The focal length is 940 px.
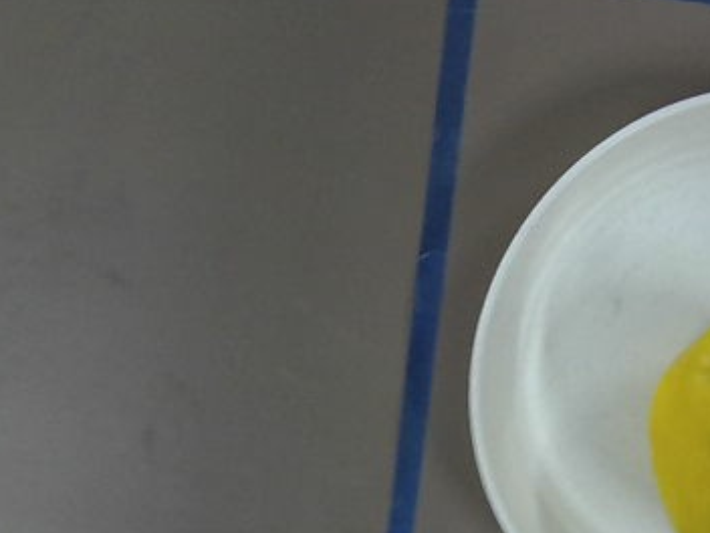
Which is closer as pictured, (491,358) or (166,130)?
(491,358)

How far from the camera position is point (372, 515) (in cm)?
34.2

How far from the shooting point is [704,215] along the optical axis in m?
0.325

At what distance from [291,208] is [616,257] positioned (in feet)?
0.382

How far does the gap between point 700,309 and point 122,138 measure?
0.696 ft

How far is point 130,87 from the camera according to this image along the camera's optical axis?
0.338 m

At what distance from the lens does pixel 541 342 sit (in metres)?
0.330

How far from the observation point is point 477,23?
1.083 feet

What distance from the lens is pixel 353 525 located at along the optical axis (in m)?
0.343

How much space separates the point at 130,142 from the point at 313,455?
127 millimetres

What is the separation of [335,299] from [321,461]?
0.195 feet

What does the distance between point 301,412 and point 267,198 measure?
7.7 centimetres

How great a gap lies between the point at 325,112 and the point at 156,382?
0.113 m

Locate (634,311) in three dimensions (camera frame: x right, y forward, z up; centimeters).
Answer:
(10.0, 32.9, -1.6)

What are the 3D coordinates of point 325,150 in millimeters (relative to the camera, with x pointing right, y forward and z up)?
(-10, 336, 40)

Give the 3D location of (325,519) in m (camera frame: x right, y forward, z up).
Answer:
(-0.011, 0.343, -0.093)

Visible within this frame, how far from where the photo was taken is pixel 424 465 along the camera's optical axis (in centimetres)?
34.0

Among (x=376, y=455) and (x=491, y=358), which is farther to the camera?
(x=376, y=455)

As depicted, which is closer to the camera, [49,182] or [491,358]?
[491,358]

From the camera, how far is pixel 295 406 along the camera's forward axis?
34.1cm

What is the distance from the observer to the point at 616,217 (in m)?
0.326
